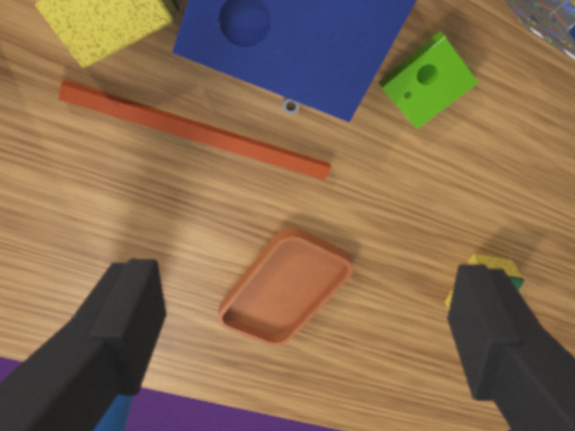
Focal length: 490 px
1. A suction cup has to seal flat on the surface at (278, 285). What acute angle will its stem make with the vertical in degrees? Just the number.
0
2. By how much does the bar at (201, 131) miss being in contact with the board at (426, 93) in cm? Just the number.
9.5
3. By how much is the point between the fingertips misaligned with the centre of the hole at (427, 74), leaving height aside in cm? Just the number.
16.4
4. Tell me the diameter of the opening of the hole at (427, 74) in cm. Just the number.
2.1
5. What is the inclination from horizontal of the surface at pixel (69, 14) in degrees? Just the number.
0
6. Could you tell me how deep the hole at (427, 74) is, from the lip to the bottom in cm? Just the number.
1.2
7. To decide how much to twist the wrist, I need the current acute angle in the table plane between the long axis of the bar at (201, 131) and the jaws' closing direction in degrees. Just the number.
21
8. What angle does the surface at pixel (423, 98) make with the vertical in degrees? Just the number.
90
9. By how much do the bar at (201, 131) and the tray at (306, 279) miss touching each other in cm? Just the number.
7.8
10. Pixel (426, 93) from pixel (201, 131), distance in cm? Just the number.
22.3
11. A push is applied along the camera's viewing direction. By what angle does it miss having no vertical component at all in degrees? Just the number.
53
